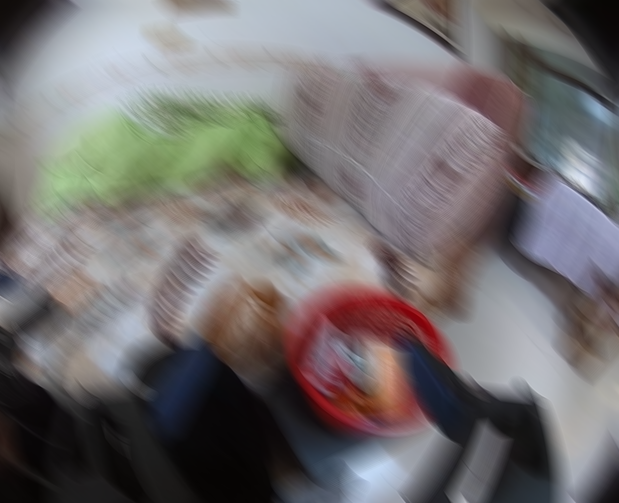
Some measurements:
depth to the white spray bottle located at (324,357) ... 0.318 m
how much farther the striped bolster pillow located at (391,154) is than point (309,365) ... 0.072 m
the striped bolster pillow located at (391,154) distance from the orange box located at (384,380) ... 0.401 m
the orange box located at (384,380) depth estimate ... 0.298 m
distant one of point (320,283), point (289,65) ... Point (289,65)
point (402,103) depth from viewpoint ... 0.359 m
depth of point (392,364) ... 0.310 m
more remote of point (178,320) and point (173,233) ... Point (173,233)
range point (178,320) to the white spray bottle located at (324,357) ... 0.212 m
